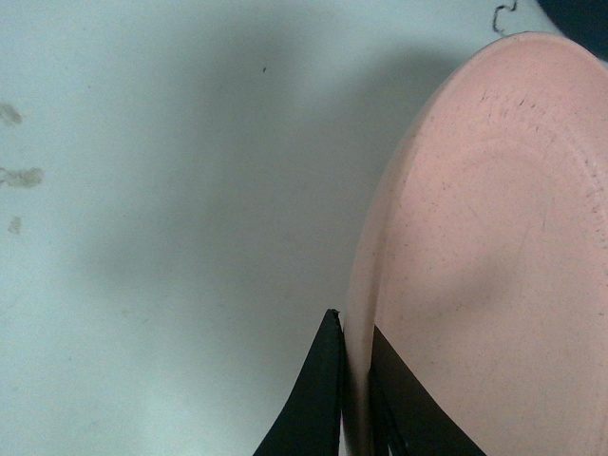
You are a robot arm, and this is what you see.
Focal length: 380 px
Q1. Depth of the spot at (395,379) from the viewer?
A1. 7.4 cm

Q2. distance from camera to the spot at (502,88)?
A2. 14.8 cm

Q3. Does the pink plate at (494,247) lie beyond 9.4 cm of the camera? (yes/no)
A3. yes

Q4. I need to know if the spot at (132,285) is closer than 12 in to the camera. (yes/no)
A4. yes

